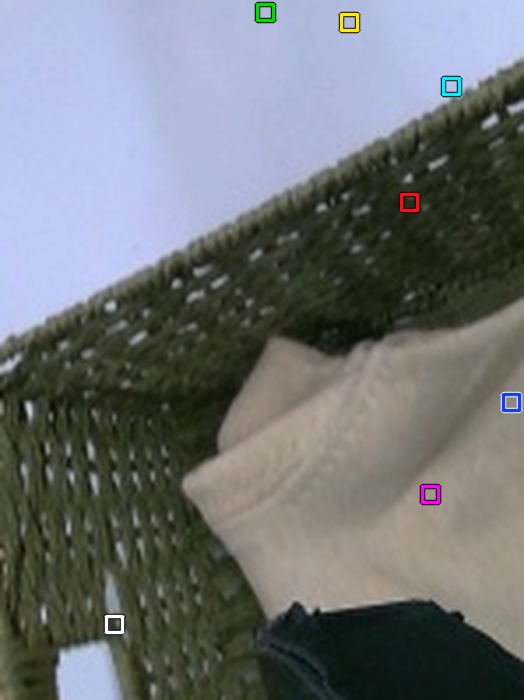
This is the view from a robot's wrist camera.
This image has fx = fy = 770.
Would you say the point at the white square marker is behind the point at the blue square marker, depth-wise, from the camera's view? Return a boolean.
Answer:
True
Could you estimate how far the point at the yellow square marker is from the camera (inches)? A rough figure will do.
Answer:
14 inches
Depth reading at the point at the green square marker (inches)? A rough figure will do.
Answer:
15 inches
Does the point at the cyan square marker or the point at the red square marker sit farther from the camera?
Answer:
The point at the cyan square marker
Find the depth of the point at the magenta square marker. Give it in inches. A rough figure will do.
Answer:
9 inches
